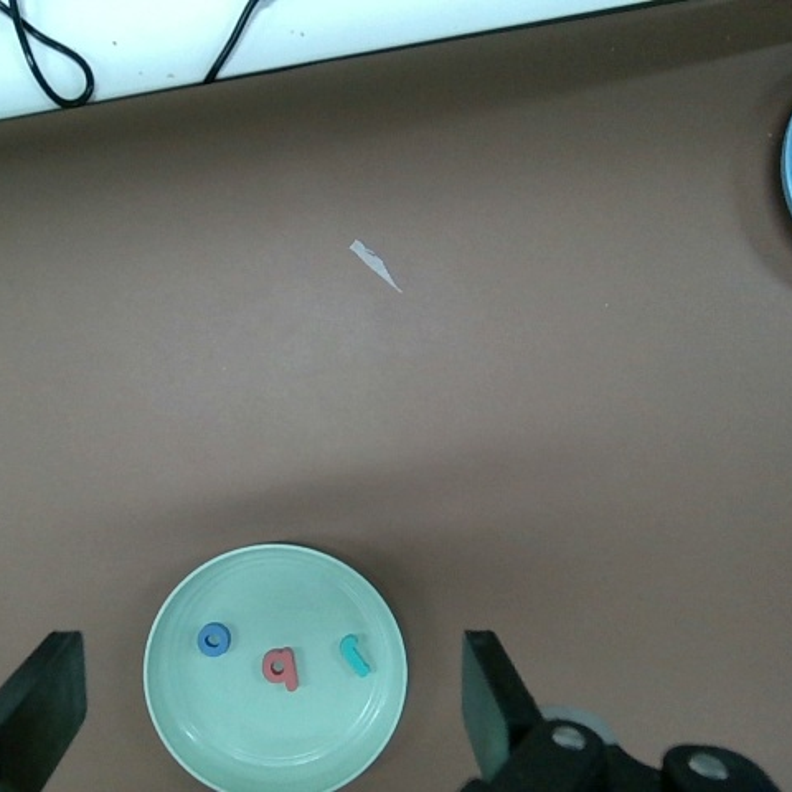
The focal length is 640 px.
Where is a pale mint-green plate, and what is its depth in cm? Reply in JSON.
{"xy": [246, 733], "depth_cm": 49.8}
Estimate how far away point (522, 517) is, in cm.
50.0
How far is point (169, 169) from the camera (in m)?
0.50
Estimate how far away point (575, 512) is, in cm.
49.9
